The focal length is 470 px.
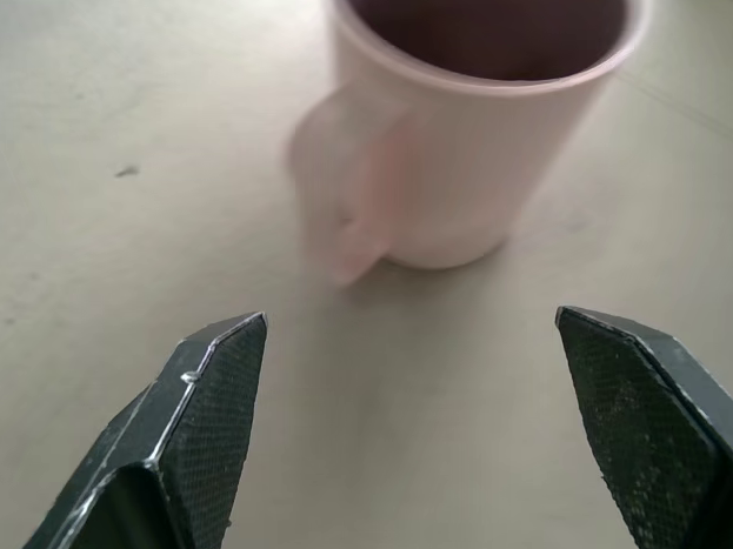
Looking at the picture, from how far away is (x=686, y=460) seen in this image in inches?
2.43

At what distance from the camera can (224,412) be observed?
0.076m

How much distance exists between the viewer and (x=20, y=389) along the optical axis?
0.149m

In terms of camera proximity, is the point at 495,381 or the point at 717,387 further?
the point at 495,381

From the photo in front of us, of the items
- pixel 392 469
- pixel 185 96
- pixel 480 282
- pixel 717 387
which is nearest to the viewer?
pixel 717 387

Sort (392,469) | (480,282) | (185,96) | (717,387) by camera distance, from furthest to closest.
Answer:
(185,96)
(480,282)
(392,469)
(717,387)

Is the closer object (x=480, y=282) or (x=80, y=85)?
(x=480, y=282)

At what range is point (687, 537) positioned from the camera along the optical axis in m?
0.062

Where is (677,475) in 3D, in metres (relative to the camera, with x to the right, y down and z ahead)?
(0.043, 0.028, 0.064)

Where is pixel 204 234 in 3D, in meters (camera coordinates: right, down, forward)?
(-0.061, -0.015, 0.174)

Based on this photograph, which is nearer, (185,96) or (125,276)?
(125,276)

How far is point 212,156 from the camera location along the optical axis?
190mm

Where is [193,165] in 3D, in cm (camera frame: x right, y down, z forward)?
(-7.1, -4.5, 18.9)

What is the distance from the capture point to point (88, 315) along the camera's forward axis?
0.161 m

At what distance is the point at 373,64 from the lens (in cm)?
10.0

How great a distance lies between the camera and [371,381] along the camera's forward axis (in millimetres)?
147

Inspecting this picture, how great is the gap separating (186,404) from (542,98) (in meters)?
0.093

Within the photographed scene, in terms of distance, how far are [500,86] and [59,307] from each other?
0.160 m

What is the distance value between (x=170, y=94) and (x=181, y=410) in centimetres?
18.5

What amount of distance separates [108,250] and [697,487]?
182mm

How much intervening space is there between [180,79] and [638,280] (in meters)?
0.209

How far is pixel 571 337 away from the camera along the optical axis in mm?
96
